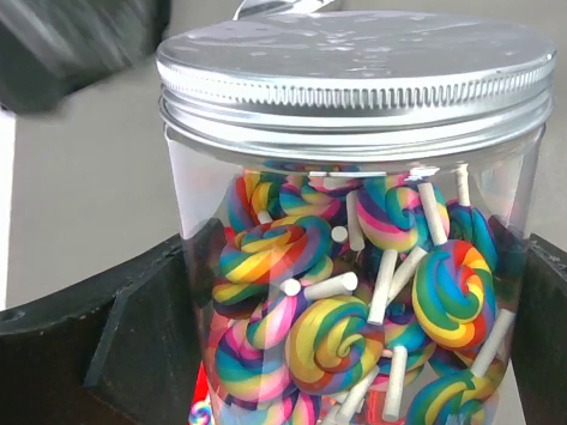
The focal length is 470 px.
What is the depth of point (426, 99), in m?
0.07
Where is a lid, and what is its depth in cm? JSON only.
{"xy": [331, 86], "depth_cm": 6.5}
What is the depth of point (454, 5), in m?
0.44
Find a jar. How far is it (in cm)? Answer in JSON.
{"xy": [353, 149], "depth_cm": 6.8}
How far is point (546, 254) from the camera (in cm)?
11.1
